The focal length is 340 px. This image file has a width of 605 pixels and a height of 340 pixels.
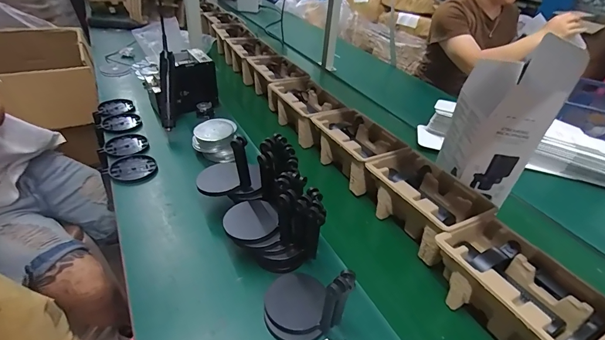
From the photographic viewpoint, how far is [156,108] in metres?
1.022

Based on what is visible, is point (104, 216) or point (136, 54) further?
point (136, 54)

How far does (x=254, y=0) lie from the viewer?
7.502 feet

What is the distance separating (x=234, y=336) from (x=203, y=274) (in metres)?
0.118

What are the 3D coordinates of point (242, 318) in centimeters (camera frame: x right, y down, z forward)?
(-9.3, 23.3, 53.2)

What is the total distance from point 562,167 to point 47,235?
1.344 meters

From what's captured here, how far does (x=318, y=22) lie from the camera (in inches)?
93.87

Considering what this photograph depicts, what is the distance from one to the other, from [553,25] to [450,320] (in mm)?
1129

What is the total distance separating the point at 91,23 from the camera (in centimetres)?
169.5

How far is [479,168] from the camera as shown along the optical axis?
28.02 inches

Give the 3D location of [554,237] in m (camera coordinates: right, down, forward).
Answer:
(0.554, 0.149, 0.748)

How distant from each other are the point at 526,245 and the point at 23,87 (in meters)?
1.367

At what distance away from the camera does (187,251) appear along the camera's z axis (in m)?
0.616

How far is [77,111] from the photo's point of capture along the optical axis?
1.153m

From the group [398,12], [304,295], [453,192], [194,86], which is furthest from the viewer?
[398,12]

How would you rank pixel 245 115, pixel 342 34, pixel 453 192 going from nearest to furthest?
pixel 453 192, pixel 245 115, pixel 342 34

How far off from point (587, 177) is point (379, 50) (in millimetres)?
1781

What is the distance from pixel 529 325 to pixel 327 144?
21.29 inches

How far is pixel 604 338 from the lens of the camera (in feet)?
1.420

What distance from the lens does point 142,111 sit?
1030 mm

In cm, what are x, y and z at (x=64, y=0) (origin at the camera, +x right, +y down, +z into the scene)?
(-143.8, -102.4, 205.1)

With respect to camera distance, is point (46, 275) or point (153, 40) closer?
point (46, 275)

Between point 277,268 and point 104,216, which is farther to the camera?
point 104,216
